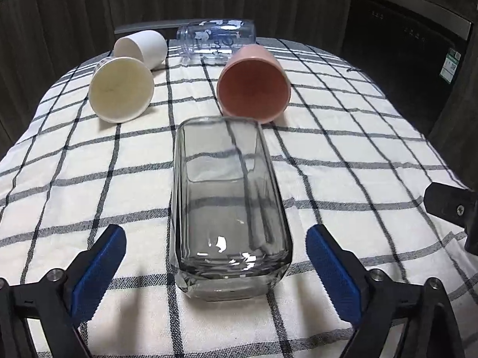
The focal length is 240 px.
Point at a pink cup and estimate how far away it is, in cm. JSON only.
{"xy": [254, 86], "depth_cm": 23.1}
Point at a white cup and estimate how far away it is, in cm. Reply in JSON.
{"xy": [141, 47], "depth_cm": 28.7}
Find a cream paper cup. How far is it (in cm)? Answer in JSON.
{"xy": [120, 90], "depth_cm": 22.8}
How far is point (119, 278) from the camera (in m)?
0.129
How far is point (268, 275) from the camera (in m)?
0.091
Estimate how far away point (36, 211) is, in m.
0.159
